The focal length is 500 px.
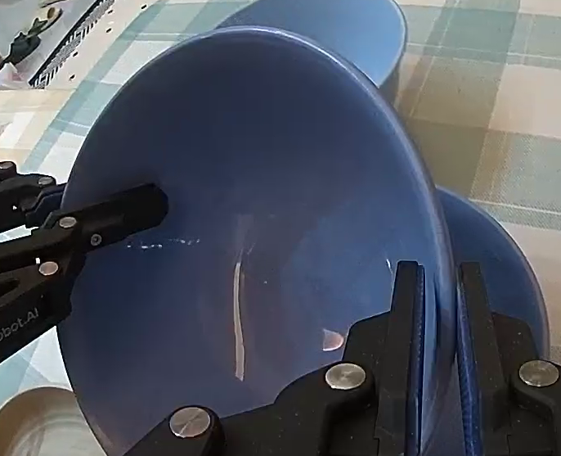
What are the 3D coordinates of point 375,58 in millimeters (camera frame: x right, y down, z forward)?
(71, -131, 369)

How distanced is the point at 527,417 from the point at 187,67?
0.147 meters

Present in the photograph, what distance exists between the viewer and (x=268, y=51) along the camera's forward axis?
6.02 inches

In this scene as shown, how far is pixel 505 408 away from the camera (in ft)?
0.229

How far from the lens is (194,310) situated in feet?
0.666

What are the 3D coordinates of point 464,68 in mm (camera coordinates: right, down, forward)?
(155, -137, 394)

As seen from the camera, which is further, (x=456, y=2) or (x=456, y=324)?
(x=456, y=2)

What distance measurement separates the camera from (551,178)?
0.314 meters

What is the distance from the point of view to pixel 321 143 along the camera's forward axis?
0.170 meters

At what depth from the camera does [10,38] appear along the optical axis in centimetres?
221.7

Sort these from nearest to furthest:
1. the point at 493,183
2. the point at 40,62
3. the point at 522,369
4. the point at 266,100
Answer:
1. the point at 522,369
2. the point at 266,100
3. the point at 493,183
4. the point at 40,62

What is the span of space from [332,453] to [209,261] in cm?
14.0

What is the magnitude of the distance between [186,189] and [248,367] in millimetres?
73

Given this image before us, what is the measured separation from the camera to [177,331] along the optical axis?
0.657ft

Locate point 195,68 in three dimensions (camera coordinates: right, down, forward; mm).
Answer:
(-31, -53, 166)

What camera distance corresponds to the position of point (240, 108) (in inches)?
6.83

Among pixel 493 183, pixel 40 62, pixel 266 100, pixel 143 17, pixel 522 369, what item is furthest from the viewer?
pixel 40 62

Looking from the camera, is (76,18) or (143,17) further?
(76,18)

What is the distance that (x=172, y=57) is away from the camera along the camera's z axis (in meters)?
0.164

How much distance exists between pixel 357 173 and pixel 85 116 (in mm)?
497

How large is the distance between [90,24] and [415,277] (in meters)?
2.136

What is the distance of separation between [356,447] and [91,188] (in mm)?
148

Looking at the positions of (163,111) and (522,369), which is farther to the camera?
(163,111)
